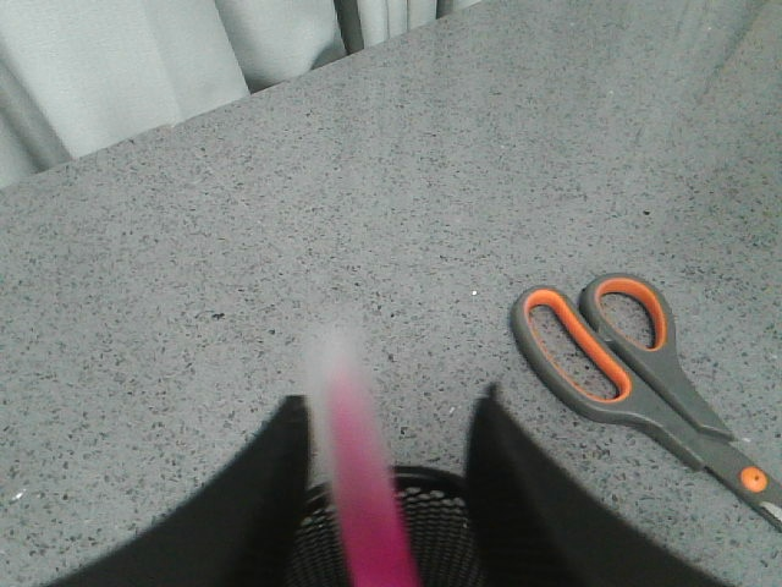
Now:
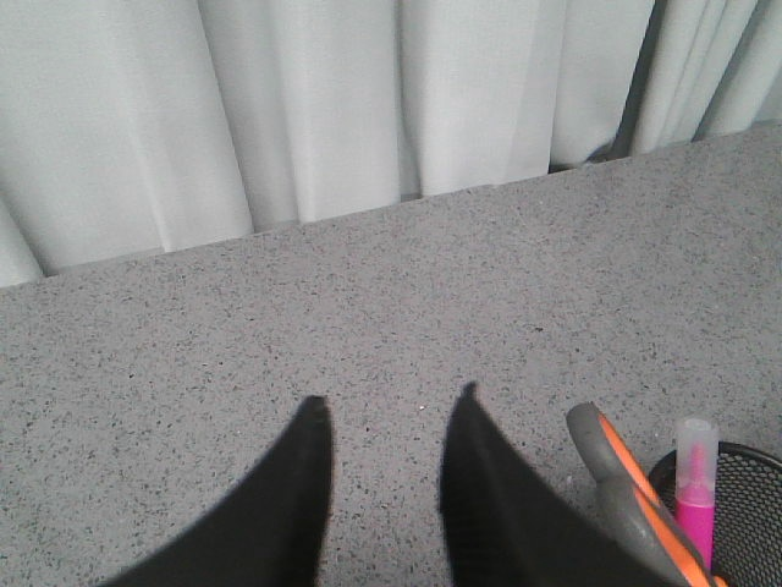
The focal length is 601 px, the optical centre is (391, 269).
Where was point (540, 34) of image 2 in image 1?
out of view
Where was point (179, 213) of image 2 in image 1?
out of view
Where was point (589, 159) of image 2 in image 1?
[313, 69]
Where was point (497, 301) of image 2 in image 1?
[160, 288]
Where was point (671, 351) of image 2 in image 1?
[400, 297]
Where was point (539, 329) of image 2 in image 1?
[219, 315]
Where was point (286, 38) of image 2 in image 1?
out of view
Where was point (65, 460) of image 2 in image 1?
out of view
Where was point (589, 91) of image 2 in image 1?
out of view
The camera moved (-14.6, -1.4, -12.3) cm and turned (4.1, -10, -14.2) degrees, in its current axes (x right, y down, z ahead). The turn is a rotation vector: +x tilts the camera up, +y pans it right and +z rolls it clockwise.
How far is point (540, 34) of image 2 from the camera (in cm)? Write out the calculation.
Same point in image 1: out of view, so can't triangulate
Depth ≈ 45.7 cm
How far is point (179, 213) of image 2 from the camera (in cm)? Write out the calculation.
Same point in image 1: out of view, so can't triangulate
Depth ≈ 44.0 cm
